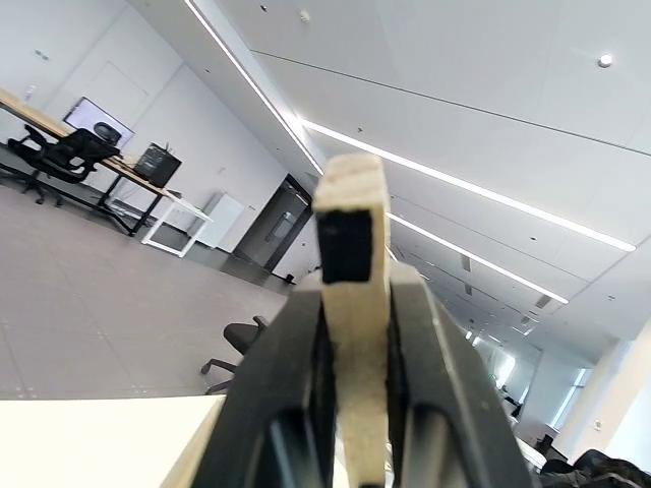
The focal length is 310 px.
What's the 3D distance the pale wooden bar @ (352, 351) to point (375, 432)?
A. 2 cm
B. 3 cm
C. 6 cm
D. 1 cm
-> B. 3 cm
Estimate the distance that separates point (364, 393) and point (386, 298). [cm]
-> 3 cm
Can you tell if the pale wooden bar @ (352, 351) is closer to the camera than point (73, 469)?
A. No
B. Yes
-> B. Yes
Under 20 cm from the camera, point (364, 393)?
A. Yes
B. No
-> A. Yes
